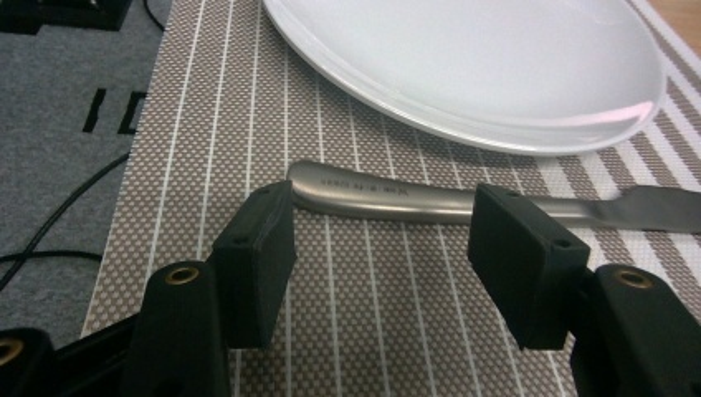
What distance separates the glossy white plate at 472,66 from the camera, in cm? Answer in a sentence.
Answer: In camera coordinates, the glossy white plate at 472,66 has a depth of 17.0 centimetres.
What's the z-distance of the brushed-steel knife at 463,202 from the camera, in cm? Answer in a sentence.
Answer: In this image, the depth of the brushed-steel knife at 463,202 is roughly 12.6 centimetres.
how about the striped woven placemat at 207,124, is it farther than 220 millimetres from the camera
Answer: No
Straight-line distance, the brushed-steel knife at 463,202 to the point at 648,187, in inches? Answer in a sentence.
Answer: The brushed-steel knife at 463,202 and the point at 648,187 sit about 3.4 inches from each other.
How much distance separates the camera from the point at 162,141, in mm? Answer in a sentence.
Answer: In camera coordinates, the point at 162,141 has a depth of 123 millimetres.
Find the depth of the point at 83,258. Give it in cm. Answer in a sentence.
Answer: The distance from the camera to the point at 83,258 is 68.2 centimetres.
